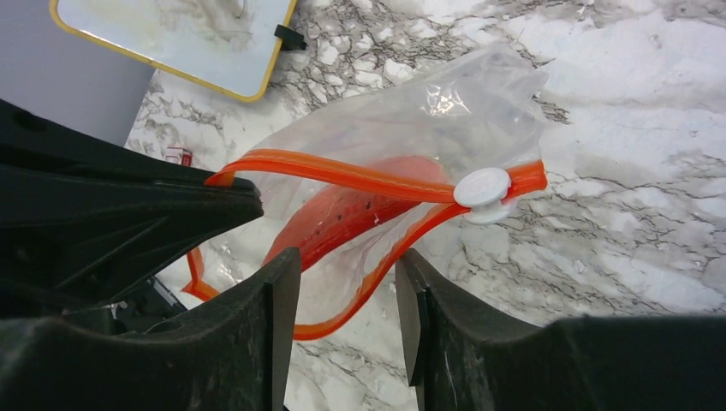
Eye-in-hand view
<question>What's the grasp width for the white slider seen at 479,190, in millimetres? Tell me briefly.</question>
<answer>16 mm or so.</answer>
